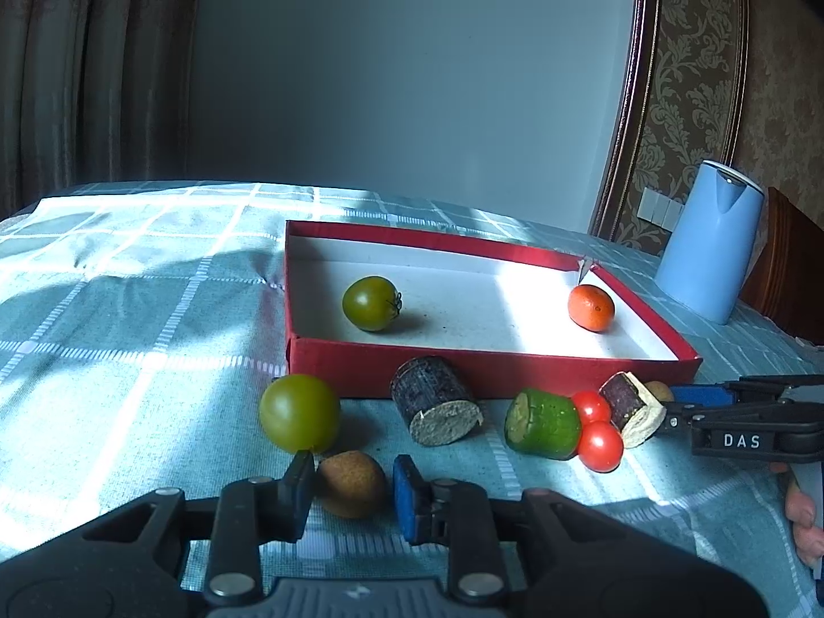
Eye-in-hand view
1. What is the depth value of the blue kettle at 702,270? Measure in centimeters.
I'd say 45.3 centimeters.
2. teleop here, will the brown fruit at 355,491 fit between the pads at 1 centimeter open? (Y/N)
N
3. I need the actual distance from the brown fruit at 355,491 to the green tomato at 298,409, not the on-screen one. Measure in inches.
I get 1.6 inches.
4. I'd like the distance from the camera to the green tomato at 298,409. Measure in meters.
I'd say 0.163 meters.
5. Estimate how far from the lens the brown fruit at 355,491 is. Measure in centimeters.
Estimated at 13.9 centimeters.
